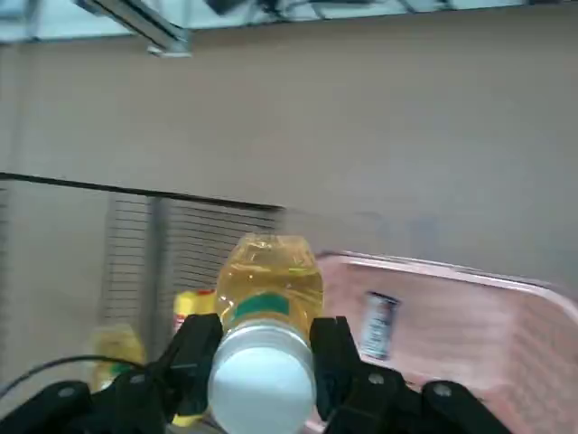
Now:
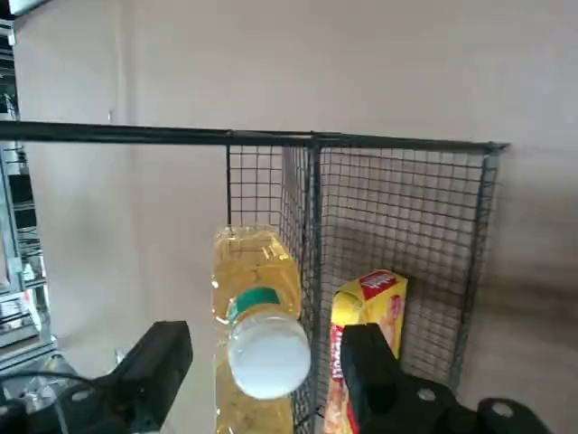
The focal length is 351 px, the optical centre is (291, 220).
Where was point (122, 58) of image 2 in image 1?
[10, 117]
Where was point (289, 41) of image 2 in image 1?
[162, 133]
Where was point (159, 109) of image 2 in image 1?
[45, 165]
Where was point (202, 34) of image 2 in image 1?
[95, 115]
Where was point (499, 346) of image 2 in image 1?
hidden
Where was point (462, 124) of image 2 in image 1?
[261, 195]
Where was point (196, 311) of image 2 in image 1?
[61, 342]
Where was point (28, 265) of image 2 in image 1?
out of view
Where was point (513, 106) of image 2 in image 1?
[283, 187]
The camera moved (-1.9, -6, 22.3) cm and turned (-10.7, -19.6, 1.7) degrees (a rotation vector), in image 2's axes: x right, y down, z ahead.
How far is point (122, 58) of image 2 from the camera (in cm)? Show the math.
Match in image 1: (10, 117)
Lens distortion: small
With the camera's turn undone = (10, 117) rotated by (10.7, 19.6, -1.7) degrees = (155, 73)
Parallax in x = 155 - 122 = 33 px
Pixels from centre = 155 - 291 = -136 px
Depth = (focal length * move right - pixels from centre * move ahead) / parallax = (351 * (-1.9) - (-136) * 22.3) / 33 = (-666.9 - (-3032.8)) / 33 = 2365.9 / 33 = 71.7 cm
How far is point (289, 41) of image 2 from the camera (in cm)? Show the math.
Match in image 1: (162, 133)
Lens distortion: small
With the camera's turn undone = (162, 133) rotated by (10.7, 19.6, -1.7) degrees = (280, 69)
Parallax in y = 69 - 41 = 28 px
Pixels from centre = 69 - 220 = -151 px
Depth = (focal length * move down - pixels from centre * move ahead) / parallax = (351 * (-6) - (-151) * 22.3) / 28 = (-2106 - (-3367.3)) / 28 = 1261.3 / 28 = 45.0 cm
